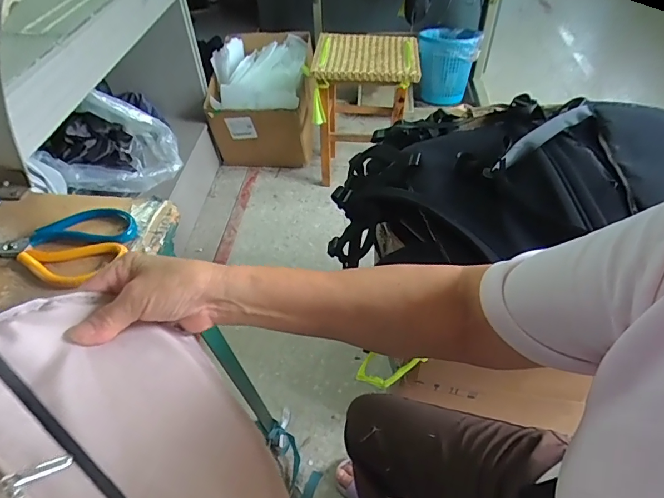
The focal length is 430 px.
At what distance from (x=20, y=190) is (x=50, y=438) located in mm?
371

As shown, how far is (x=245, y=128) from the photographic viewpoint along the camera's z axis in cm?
156.8

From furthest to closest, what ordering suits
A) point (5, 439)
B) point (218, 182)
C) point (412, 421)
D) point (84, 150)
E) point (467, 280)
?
1. point (218, 182)
2. point (84, 150)
3. point (412, 421)
4. point (467, 280)
5. point (5, 439)

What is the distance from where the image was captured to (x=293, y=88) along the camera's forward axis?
58.89 inches

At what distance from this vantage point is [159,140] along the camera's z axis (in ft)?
3.92

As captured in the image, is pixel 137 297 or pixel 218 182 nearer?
pixel 137 297

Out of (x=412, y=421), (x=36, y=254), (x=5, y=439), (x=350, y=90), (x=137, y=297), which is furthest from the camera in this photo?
(x=350, y=90)

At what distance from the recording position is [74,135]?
110.1 cm

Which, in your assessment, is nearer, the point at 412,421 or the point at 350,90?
the point at 412,421

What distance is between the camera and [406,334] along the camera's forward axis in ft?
1.13

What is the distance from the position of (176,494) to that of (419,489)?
38.3 centimetres

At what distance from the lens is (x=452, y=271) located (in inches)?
14.13

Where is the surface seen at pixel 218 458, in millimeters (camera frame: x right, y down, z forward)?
(-77, 143, 296)

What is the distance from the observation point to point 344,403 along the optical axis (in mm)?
1110

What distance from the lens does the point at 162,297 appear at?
1.008 feet

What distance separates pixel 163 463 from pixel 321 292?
0.509 ft

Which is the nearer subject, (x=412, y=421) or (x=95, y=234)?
(x=95, y=234)

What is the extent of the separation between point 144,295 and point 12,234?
10.43 inches

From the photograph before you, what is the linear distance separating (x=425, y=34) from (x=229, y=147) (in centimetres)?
83.6

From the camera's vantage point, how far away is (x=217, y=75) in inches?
63.94

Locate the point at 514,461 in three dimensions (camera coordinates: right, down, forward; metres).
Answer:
(0.204, 0.238, 0.483)

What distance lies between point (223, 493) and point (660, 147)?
741 millimetres

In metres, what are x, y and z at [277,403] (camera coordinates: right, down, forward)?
(-0.140, 0.394, 1.104)
